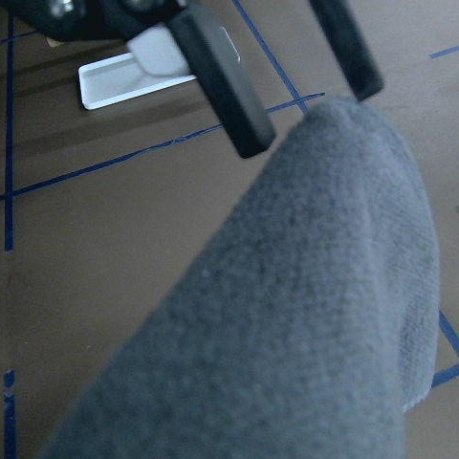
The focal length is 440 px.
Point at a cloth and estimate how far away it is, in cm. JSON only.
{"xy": [290, 346], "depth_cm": 10.4}
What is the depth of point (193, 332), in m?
0.103
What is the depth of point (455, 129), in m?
0.551
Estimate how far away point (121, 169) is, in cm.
56.8
